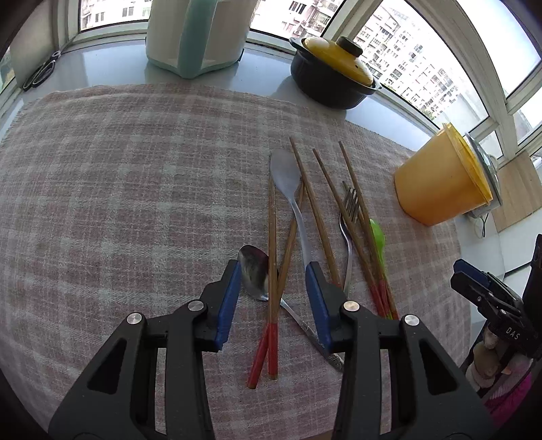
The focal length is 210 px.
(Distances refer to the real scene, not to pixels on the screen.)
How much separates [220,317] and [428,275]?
337 mm

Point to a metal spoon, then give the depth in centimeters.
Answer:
(253,272), 15.9 centimeters

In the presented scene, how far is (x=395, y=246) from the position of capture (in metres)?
0.248

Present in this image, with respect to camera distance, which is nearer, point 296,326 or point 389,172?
point 296,326

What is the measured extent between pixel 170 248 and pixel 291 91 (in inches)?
11.88

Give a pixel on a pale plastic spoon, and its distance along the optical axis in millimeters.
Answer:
(288, 182), 220 millimeters

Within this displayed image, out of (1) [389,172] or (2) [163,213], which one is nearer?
(2) [163,213]

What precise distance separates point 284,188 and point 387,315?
7.48 inches

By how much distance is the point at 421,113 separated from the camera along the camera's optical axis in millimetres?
579

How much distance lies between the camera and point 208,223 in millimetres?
173

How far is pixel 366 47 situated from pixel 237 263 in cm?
237.6

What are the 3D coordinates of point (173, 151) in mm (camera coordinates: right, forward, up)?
(-98, 186, 62)

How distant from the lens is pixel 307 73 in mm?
282

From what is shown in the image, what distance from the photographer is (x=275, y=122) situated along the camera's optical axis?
25.4 centimetres

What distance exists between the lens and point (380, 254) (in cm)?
22.6

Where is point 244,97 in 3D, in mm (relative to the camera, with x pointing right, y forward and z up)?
(-37, 255, 160)

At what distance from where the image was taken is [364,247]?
226 millimetres

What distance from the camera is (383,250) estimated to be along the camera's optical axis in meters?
0.236

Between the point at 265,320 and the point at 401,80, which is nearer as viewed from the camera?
the point at 265,320
